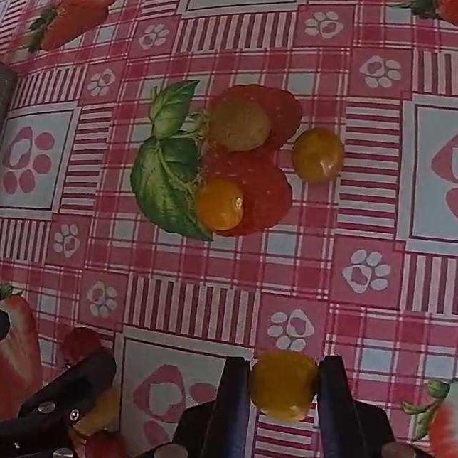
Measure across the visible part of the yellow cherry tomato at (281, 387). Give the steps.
Real span ≈ 2.0 cm
Edge pixels: (278, 421), (286, 350)
Span in pixels = √((286 - 278)² + (421 - 350)²) = 71 px
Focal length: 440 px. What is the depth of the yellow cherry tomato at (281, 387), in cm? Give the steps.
Depth = focal length × real span / span in pixels = 440 × 2.0 / 71 = 12.4 cm
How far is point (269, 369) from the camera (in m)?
0.115
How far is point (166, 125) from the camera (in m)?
0.210
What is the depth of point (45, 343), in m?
0.214
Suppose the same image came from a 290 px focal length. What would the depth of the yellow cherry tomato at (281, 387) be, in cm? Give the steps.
Depth = focal length × real span / span in pixels = 290 × 2.0 / 71 = 8.2 cm
